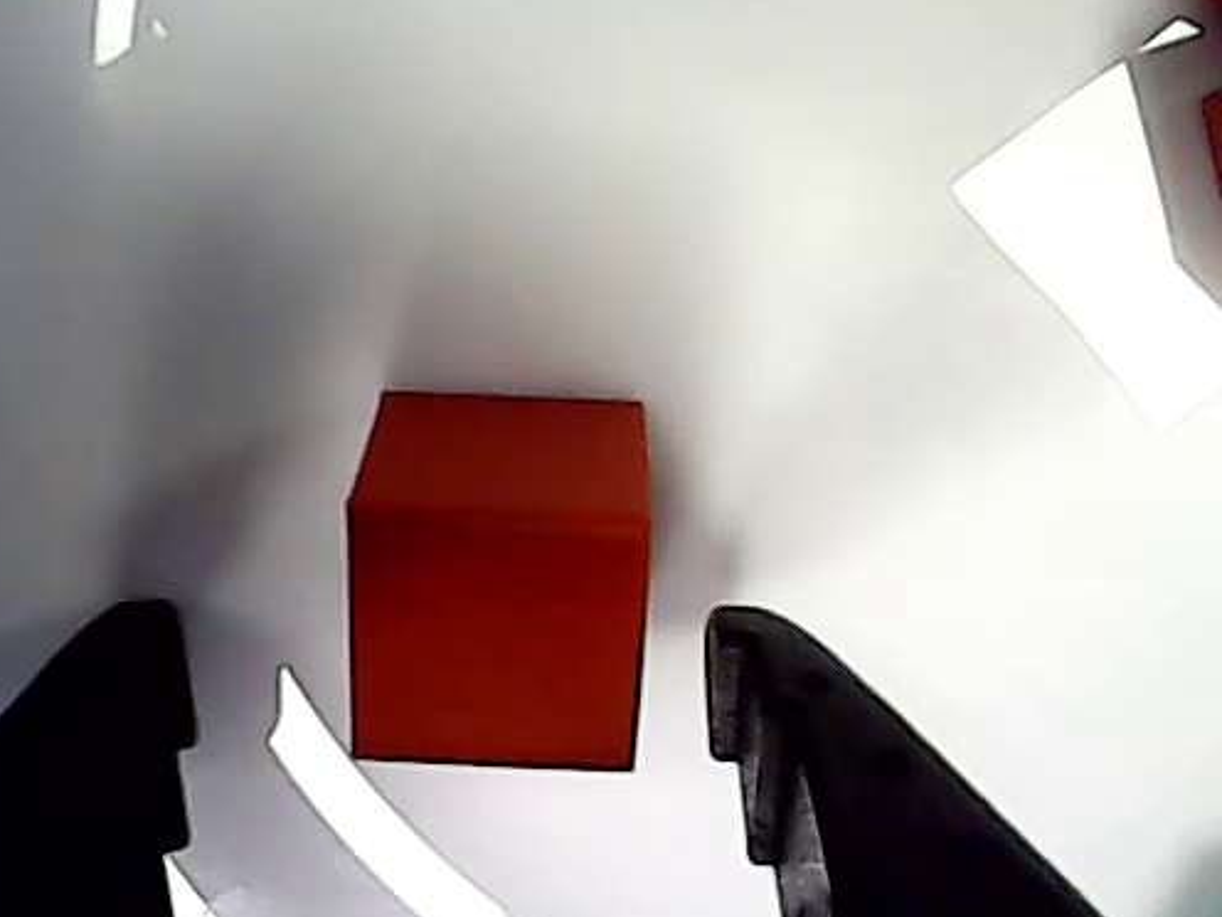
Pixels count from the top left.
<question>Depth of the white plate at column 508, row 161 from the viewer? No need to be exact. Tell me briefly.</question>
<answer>I'd say 10 cm.</answer>
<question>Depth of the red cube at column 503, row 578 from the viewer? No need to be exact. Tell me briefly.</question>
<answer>I'd say 9 cm.</answer>
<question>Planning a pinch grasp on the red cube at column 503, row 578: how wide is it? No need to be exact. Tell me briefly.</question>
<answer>I'd say 2 cm.</answer>
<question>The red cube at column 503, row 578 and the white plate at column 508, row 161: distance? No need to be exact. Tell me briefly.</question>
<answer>My estimate is 3 cm.</answer>
